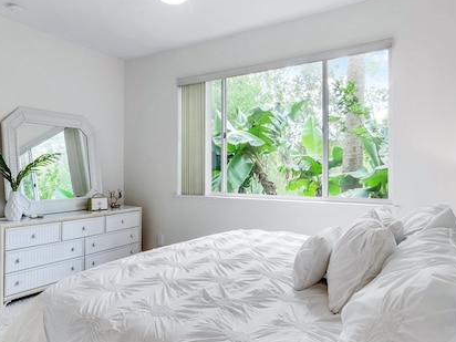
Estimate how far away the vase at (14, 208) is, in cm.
310.4
